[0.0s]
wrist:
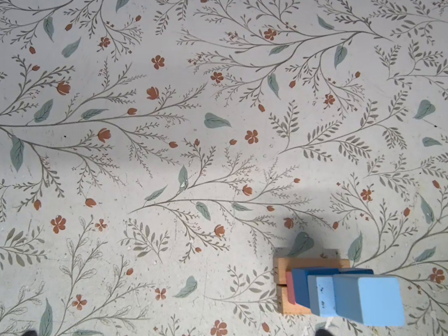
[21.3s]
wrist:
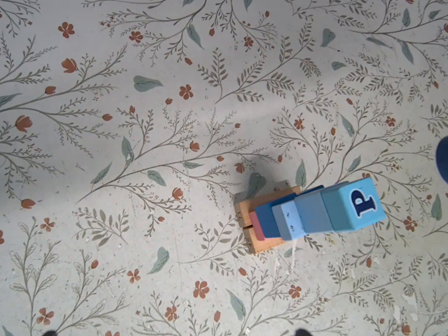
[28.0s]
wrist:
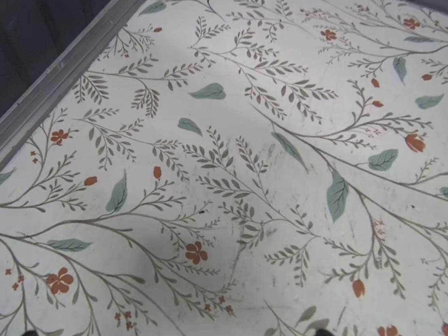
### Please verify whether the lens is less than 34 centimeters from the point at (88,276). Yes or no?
yes

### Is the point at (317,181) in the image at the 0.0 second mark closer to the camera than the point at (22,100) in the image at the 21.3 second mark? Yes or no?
no

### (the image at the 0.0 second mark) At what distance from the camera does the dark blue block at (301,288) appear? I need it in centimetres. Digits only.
25.6

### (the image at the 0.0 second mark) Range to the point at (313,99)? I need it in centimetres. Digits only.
36.5

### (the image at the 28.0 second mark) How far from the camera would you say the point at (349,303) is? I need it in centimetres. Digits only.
18.8

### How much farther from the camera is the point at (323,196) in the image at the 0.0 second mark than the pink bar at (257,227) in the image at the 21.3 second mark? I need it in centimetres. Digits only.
5.1

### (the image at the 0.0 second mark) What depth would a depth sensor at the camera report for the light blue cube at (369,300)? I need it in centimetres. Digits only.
20.5

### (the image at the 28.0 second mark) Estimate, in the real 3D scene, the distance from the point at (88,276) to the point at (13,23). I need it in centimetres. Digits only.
23.5

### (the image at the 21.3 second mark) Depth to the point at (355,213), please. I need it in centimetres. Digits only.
20.0

